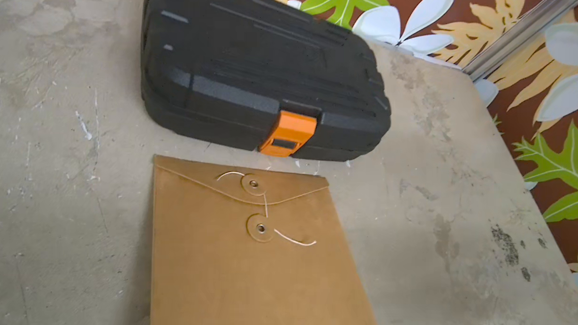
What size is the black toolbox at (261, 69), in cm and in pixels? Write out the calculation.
Physical size ≈ 23.4 cm
Endpoints: (142, 39), (388, 102)
Apparent size = √((388 - 142)² + (102 - 39)²) = 254 px
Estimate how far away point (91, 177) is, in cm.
22.9
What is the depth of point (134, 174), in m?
0.24
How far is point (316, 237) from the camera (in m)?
0.29
